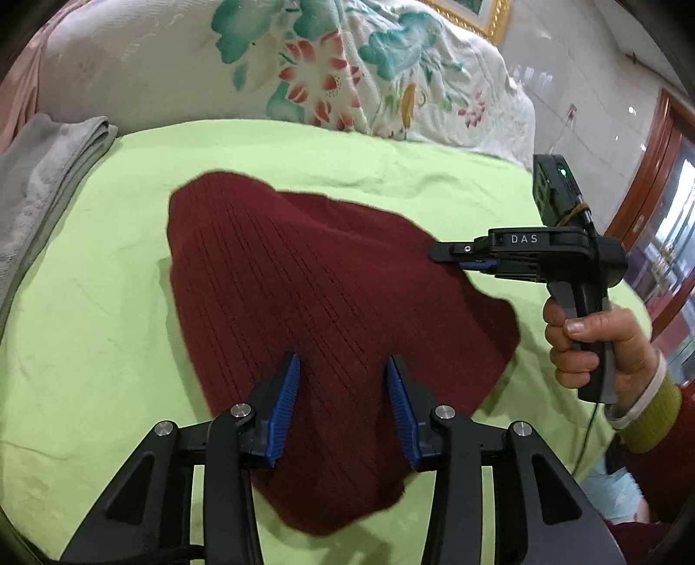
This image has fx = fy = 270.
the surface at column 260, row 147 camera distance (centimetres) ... 38
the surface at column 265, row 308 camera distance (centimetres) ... 13
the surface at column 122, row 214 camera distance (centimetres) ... 23
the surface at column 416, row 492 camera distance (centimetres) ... 14
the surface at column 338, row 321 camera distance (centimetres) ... 14
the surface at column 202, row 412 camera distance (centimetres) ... 14
